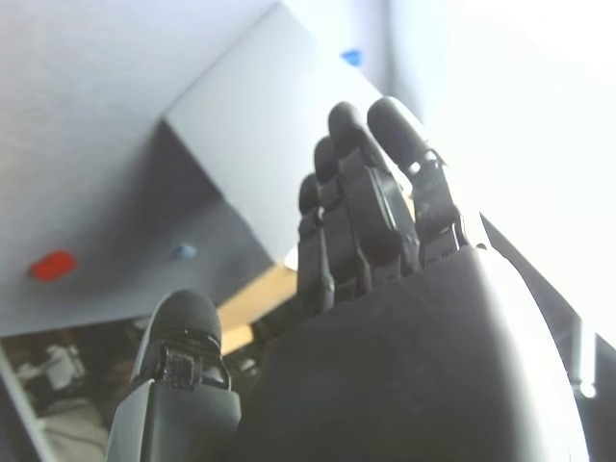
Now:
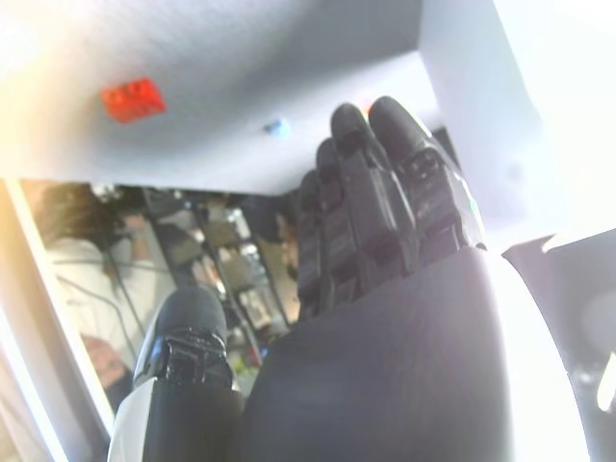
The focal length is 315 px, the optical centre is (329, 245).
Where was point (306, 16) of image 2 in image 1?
[148, 189]
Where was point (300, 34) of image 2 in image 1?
[152, 197]
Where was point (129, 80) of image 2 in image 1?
[47, 254]
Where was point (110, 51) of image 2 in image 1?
[28, 243]
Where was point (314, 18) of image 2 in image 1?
[154, 188]
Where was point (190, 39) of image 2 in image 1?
[77, 223]
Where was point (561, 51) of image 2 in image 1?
[237, 179]
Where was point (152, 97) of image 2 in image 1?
[64, 260]
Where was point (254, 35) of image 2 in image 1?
[119, 207]
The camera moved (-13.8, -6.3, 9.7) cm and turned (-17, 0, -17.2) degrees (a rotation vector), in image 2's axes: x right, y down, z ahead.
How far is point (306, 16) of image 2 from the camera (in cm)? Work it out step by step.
Same point in image 1: (148, 189)
Lens distortion: small
Corrected for the turn = (148, 189) rotated by (17, 0, 17.2) degrees = (167, 24)
Parallax in x = 167 - 306 = -139 px
Pixels from centre = 167 - 329 = -162 px
Depth = (focal length * move right - pixels from centre * move ahead) / parallax = (315 * (-13.8) - (-162) * 9.7) / (-139) = (-4347 - (-1571.4)) / (-139) = -2775.6 / (-139) = 20.0 cm
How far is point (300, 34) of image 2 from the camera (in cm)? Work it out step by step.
Same point in image 1: (152, 197)
Lens distortion: small
Corrected for the turn = (152, 197) rotated by (17, 0, 17.2) degrees = (170, 35)
Parallax in x = 170 - 300 = -130 px
Pixels from centre = 170 - 329 = -159 px
Depth = (focal length * move right - pixels from centre * move ahead) / parallax = (315 * (-13.8) - (-159) * 9.7) / (-130) = (-4347 - (-1542.3)) / (-130) = -2804.7 / (-130) = 21.6 cm
